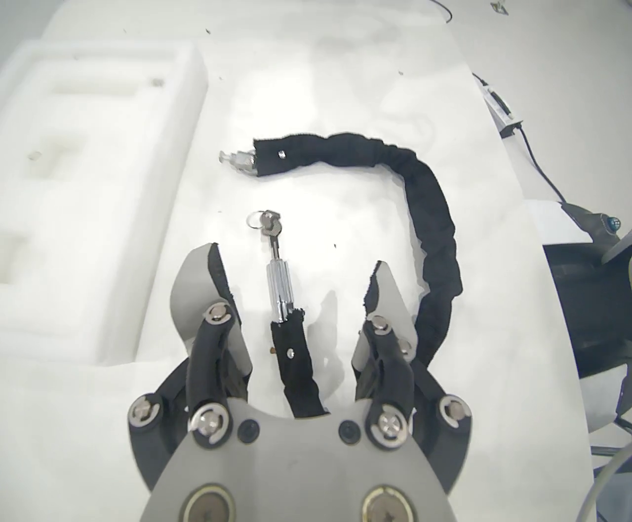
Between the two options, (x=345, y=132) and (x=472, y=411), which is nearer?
(x=472, y=411)

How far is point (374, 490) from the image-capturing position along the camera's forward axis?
0.048 m

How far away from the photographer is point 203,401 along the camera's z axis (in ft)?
0.202

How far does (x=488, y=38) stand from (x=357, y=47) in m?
1.949

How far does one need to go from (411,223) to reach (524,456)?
22.8 centimetres

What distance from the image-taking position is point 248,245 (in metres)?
0.213

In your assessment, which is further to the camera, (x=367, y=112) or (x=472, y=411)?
(x=367, y=112)

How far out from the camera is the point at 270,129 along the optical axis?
0.824ft

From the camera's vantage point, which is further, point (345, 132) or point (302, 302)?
point (345, 132)

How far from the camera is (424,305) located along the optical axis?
19.3cm

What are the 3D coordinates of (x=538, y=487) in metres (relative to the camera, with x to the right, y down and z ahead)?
(0.205, 0.193, 0.173)

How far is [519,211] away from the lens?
250mm

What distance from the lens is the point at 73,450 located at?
15.4 cm

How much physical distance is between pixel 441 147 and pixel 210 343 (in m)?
0.314

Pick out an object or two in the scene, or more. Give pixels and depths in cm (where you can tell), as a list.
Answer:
- small silver key (270, 225): 21.0 cm
- white table (345, 74): 28.4 cm
- chrome lock cylinder (280, 290): 18.6 cm
- black fabric-sleeved chain (429, 196)

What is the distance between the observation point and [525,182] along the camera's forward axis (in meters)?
1.075

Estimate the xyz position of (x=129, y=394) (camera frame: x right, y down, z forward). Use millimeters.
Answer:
(-131, 98, 171)

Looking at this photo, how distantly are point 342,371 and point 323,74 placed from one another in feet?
1.094
